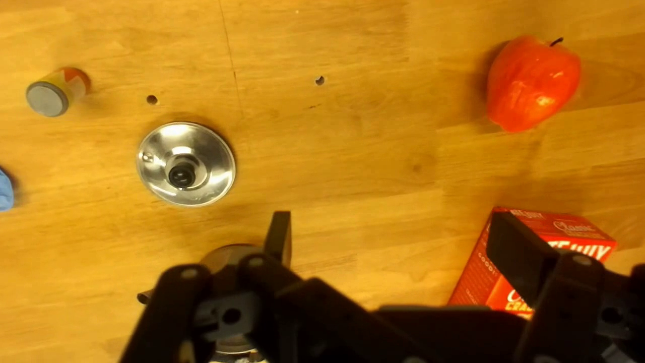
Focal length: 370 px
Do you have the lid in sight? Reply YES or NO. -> YES.
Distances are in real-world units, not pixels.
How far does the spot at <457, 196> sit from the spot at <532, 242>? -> 33.2 centimeters.
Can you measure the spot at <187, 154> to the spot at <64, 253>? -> 19.4 centimeters.
